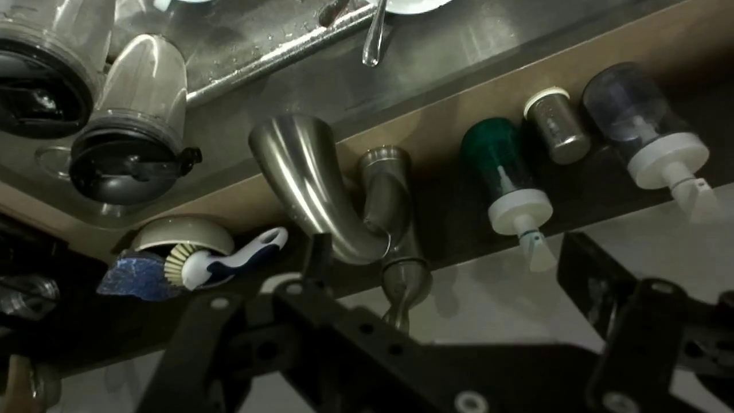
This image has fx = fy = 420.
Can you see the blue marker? No.
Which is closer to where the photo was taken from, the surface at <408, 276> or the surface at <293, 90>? surface at <408, 276>
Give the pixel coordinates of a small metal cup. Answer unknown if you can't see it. <556, 126>
